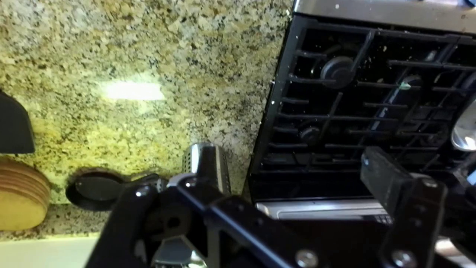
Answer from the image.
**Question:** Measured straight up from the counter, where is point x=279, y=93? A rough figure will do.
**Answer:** It's 20 millimetres up.

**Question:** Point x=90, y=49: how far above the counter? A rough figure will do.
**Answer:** It's 0 millimetres up.

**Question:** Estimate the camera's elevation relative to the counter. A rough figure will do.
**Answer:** The camera is at 540 millimetres.

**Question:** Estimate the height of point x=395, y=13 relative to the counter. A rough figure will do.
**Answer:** Its height is 28 millimetres.

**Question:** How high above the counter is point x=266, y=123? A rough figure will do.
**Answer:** Its height is 16 millimetres.

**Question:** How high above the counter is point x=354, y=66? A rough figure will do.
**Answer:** It's 19 millimetres up.

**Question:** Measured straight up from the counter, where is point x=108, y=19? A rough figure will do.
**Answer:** Its height is 0 millimetres.

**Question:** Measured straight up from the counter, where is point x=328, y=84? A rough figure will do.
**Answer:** Its height is 20 millimetres.

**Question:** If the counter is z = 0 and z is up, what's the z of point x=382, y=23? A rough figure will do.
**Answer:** It's 27 millimetres up.

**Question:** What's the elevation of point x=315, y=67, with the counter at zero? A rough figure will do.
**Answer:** It's 16 millimetres up.

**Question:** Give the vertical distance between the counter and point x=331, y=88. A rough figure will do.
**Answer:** Its height is 20 millimetres.

